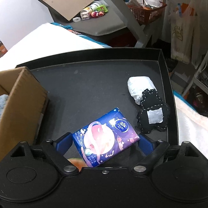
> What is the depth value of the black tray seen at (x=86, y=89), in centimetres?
23.5
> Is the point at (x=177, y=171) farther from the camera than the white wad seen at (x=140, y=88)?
No
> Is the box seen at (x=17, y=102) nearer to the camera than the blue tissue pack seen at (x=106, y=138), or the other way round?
blue tissue pack
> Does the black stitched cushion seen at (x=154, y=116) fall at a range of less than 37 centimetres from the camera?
Yes
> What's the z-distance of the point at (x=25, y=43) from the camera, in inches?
17.9
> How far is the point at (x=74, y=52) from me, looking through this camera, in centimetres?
25.1
